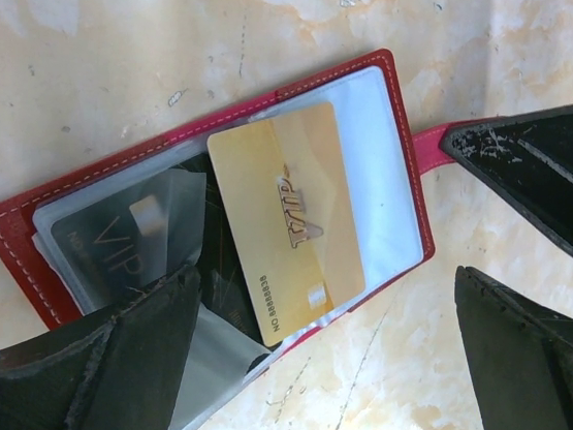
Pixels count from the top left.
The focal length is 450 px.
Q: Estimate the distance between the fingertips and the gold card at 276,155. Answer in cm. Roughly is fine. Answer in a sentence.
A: The gold card at 276,155 sits 5 cm from the gripper's fingertips.
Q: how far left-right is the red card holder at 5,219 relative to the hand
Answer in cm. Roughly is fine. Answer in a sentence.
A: The arm's lateral step to align the jaws with the red card holder at 5,219 is 9 cm left.
